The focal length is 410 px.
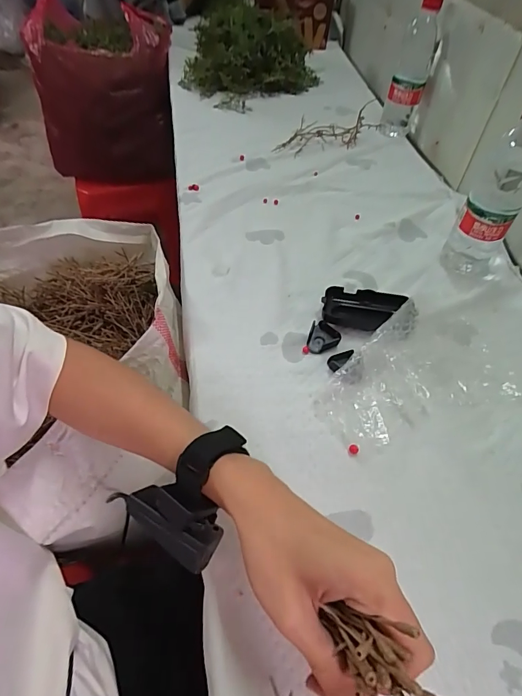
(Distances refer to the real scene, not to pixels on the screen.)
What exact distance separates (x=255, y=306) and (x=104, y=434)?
246 mm

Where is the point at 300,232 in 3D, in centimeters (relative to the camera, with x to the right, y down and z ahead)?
(6.0, -17.3, 61.6)

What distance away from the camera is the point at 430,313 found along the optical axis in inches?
20.04

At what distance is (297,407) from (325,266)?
0.232 metres

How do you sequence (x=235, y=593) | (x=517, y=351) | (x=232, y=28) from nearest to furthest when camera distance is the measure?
1. (x=235, y=593)
2. (x=517, y=351)
3. (x=232, y=28)

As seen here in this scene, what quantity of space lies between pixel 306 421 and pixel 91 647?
310 mm

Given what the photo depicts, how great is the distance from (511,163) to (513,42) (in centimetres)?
25.5

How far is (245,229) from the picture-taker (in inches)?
24.22

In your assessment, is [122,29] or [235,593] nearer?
[235,593]

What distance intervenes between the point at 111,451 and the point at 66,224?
0.365 metres

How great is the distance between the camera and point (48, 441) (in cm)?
42.0

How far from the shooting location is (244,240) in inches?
23.75

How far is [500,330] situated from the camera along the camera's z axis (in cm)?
50.5

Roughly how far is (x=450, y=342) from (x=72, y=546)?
498 millimetres

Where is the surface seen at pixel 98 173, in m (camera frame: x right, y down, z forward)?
(-0.466, -0.503, 1.181)

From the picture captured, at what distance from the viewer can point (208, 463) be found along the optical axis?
11.25 inches

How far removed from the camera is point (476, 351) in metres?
0.487

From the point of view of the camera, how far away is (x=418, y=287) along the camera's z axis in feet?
1.795

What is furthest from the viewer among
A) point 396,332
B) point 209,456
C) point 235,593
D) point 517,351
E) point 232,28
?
point 232,28

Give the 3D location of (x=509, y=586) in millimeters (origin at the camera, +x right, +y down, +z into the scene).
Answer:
(203, 195, 336)

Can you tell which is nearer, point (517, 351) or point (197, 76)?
point (517, 351)

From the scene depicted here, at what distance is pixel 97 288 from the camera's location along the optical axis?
569mm

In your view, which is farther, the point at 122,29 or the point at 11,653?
the point at 122,29
